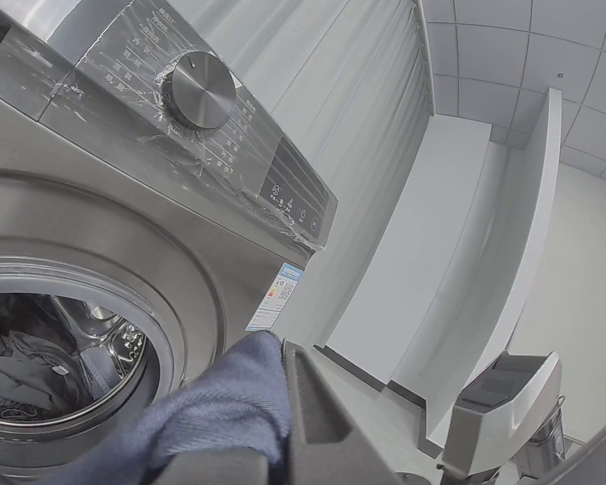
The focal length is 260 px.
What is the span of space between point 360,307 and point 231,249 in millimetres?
2500

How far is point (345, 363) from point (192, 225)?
263.3 cm

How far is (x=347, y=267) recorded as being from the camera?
2.175 metres

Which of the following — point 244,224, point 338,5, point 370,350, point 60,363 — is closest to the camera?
point 244,224

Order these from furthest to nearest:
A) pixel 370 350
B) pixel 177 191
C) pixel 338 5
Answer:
pixel 370 350 > pixel 338 5 > pixel 177 191

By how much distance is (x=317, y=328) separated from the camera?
2209mm

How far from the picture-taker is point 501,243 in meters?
2.310

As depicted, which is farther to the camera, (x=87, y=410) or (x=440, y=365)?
(x=440, y=365)

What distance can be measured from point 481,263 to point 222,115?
2951mm

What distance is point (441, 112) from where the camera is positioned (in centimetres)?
277.4

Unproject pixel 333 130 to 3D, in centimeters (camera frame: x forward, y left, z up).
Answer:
(126.0, -16.9, 57.1)

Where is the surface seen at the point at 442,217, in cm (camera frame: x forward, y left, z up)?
(255.8, -146.0, 22.6)

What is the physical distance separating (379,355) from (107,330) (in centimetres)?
245.4

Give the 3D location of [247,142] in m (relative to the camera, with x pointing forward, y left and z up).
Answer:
(0.224, 0.051, 0.092)

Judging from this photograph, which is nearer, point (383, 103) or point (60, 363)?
point (60, 363)

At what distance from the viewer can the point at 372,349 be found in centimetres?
246.5

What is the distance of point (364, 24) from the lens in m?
1.124

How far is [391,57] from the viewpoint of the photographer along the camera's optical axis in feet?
4.903

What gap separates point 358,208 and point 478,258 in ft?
5.114

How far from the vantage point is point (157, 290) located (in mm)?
225

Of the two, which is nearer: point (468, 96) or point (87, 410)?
point (87, 410)

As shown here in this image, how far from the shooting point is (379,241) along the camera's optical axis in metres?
2.681

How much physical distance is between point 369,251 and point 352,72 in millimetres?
1684
